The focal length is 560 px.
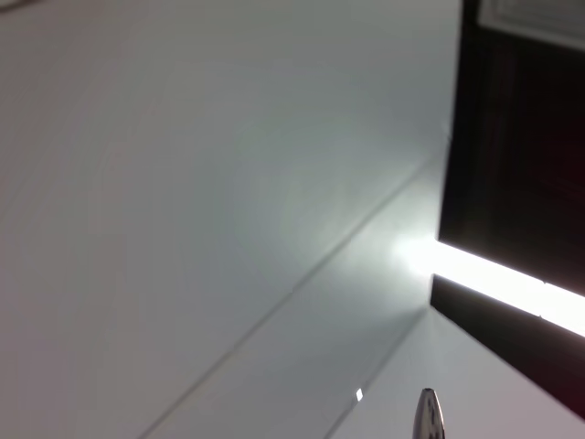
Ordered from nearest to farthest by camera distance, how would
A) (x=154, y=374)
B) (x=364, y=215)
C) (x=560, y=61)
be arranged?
(x=154, y=374) → (x=364, y=215) → (x=560, y=61)

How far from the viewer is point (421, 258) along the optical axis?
104.8cm

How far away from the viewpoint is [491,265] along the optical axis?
10.200 ft

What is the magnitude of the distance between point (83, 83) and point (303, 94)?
9.72 inches

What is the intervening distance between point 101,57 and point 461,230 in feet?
10.466

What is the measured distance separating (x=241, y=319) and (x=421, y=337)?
645mm

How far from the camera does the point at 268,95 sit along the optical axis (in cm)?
52.1

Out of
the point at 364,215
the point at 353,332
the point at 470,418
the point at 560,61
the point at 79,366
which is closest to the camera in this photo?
the point at 79,366

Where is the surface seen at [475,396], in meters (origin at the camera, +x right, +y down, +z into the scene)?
(0.364, 0.336, 1.080)

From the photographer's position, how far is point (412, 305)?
3.632 ft

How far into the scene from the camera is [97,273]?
43.2 centimetres

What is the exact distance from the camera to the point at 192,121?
45.6cm

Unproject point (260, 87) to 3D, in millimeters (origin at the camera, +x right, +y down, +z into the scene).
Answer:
(-24, -123, 507)

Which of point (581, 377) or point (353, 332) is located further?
point (581, 377)

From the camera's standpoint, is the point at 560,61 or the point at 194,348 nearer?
the point at 194,348

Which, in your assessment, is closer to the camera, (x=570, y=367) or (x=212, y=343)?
(x=212, y=343)

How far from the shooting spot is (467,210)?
3.256m

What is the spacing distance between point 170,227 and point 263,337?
0.792 feet

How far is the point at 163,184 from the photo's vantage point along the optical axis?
45.4cm

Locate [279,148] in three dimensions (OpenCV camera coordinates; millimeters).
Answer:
(-7, -74, 561)

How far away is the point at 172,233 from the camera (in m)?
0.480

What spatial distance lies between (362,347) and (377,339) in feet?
0.194

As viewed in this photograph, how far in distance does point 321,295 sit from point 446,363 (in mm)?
492
